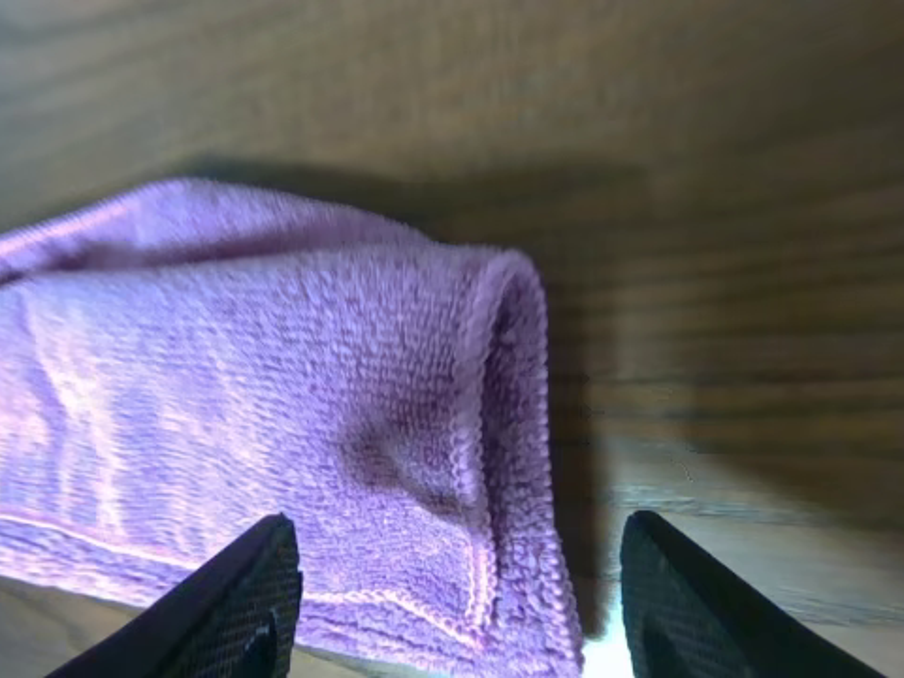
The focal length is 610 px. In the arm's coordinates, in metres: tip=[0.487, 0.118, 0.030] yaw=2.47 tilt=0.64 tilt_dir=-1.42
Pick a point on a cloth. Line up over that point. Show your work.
Cloth: at (213, 356)
Spot straight below the gripper: (508, 522)
Offset right in the image ≈ -0.066 m
Offset up in the image ≈ 0.030 m
Image right, in the arm's axes = (cos(yaw), sin(yaw)) = (cos(2.47), sin(2.47)) = (-0.783, 0.622)
Image up, in the arm's axes = (-sin(yaw), cos(yaw)) = (-0.622, -0.783)
Move = offset right × image right + offset up × image up = -0.066 × (-0.783, 0.622) + 0.030 × (-0.622, -0.783) = (0.033, -0.065) m
Target = tip + move = (0.487, 0.118) + (0.033, -0.065) = (0.520, 0.053) m
Distance to move = √(0.033² + (-0.065)²) = 0.073 m
Lined up to begin with (within 0.02 m)? 0.073 ≥ 0.02, so no
